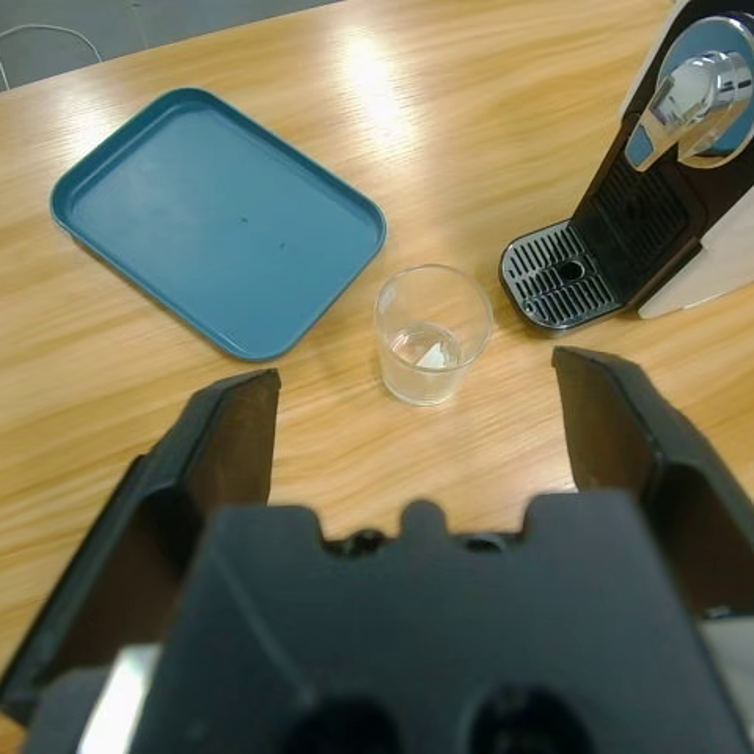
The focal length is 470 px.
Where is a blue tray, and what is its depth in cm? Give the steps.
Location: (208, 211)
Edges: (157, 300), (276, 136)
Span in the image = sqrt((276 - 157)^2 + (300 - 136)^2) = 203 px
Actual span ≈ 17.4 cm
Depth = focal length * actual span / span in the image = 470 * 17.4 / 203 = 40.3 cm
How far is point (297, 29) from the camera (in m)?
0.442
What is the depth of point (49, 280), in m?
0.358
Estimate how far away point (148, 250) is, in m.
0.369
